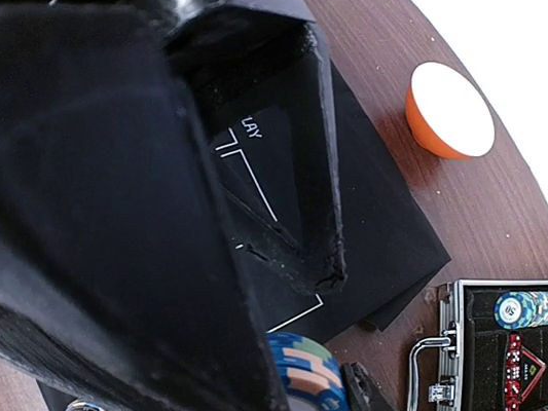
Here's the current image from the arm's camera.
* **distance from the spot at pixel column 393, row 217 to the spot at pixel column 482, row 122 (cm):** 17.0
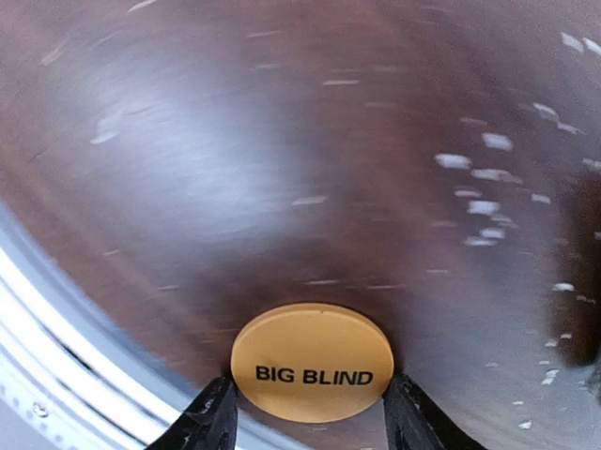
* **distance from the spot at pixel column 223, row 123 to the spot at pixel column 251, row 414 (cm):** 9.6
